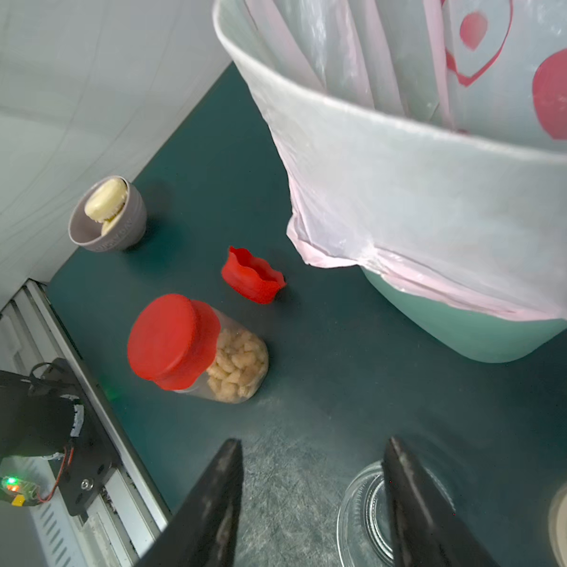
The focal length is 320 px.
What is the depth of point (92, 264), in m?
0.535
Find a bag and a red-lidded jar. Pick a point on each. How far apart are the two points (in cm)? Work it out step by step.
Bag: at (515, 233), depth ≈ 8.8 cm
Red-lidded jar: at (194, 351), depth ≈ 24.8 cm
Offset across the image ≈ 16.0 cm
Depth offset = 24.8 - 8.8 = 16.0 cm
Straight-line distance = sqrt(offset across the image^2 + depth offset^2) = sqrt(16.0^2 + 16.0^2) = 22.6 cm
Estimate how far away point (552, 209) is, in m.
0.076
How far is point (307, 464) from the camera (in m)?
0.300
